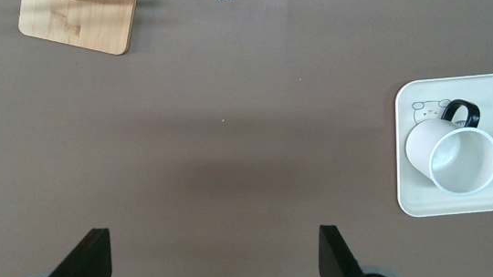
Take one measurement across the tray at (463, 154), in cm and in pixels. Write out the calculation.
Physical size ≈ 21.9 cm
Endpoints: (461, 76), (465, 212)
Apparent size = √((465 − 461)² + (212 − 76)²) = 136 px
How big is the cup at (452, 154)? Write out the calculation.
Physical size ≈ 9.4 cm
Endpoints: (424, 174), (486, 132)
Apparent size = √((486 − 424)² + (174 − 132)²) = 75 px
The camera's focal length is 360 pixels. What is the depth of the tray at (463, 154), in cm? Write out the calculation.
Distance = focal length × physical size ÷ apparent size = 360 × 21.9 ÷ 136 = 58.0 cm
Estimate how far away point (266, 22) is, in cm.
52.0
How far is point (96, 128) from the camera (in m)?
0.54
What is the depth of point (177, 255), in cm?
57.2
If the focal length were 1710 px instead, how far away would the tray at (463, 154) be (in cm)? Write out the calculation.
Distance = focal length × physical size ÷ apparent size = 1710 × 21.9 ÷ 136 = 275.4 cm
